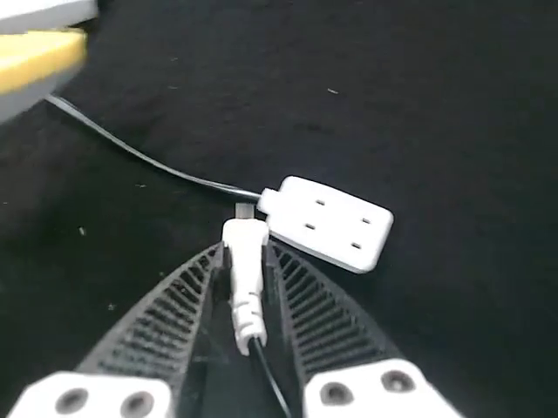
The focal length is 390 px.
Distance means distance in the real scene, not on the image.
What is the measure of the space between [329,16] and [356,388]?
0.662ft

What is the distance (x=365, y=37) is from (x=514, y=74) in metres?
0.08

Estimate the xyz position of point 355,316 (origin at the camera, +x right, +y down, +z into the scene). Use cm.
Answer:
(1.9, 2.7, 9.5)

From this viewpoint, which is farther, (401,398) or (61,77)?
(61,77)

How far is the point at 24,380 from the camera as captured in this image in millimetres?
173

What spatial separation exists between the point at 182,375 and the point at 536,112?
0.708ft

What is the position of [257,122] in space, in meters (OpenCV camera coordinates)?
(-0.008, -0.042, 0.204)

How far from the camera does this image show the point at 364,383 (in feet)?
0.25

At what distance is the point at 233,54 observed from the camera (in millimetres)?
214

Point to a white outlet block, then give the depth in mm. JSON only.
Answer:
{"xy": [331, 223], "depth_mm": 171}

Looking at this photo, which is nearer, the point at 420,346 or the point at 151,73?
the point at 420,346

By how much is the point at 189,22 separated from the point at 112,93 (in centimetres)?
5.8

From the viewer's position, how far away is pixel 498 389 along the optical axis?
0.561ft

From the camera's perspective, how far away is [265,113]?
20.5 cm

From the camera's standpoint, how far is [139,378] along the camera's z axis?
0.253 feet

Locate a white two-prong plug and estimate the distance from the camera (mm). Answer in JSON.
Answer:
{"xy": [243, 266], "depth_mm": 121}

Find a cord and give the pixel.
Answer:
[132, 152]

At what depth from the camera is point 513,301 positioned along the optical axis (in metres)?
0.18

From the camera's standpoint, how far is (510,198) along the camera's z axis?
194 mm

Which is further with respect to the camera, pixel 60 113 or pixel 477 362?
pixel 60 113
